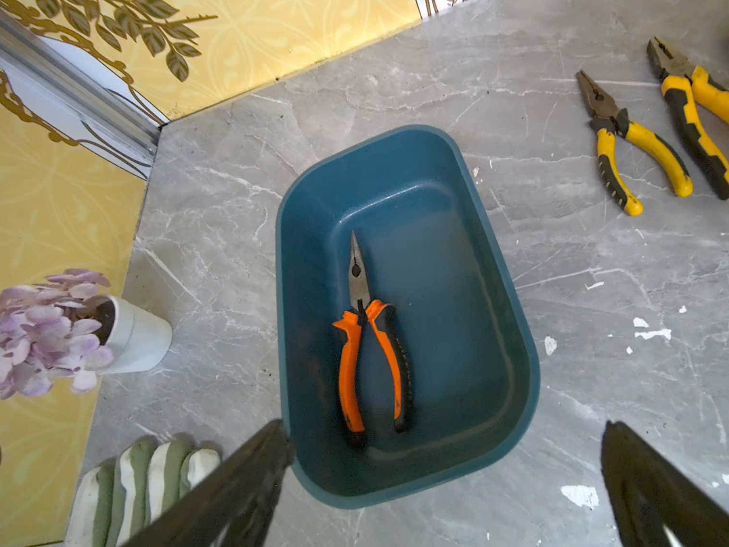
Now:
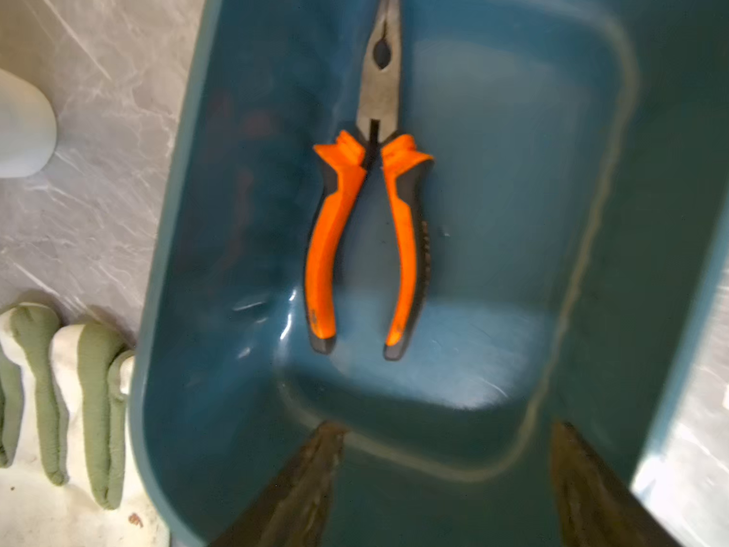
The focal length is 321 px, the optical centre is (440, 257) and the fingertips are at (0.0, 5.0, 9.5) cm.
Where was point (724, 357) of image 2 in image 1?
[534, 324]
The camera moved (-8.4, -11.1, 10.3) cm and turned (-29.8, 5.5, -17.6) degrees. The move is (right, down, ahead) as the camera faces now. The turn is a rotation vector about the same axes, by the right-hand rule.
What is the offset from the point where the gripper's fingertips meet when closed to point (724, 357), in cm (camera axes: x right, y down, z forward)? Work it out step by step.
Match in image 1: (534, 324)
Lens distortion: small
With the camera's turn undone = (534, 324) rotated by (29.8, -5.5, 17.6) degrees = (503, 177)
Parallax in x = 503 - 724 = -221 px
Pixels from centre = 503 - 440 = 63 px
Depth = (focal length * move right - pixels from centre * move ahead) / parallax = (321 * (-8.4) - 63 * 10.3) / (-221) = (-2696.4 - 648.9) / (-221) = -3345.3 / (-221) = 15.1 cm
Right of the camera ~ 13.4 cm
Down from the camera ~ 4.5 cm
From the fingertips = (right, down, depth) - fingertips = (13.4, 4.5, 15.1) - (0.0, 5.0, 9.5) = (13.4, -0.5, 5.6) cm
If I closed now, would that point be between the fingertips? no
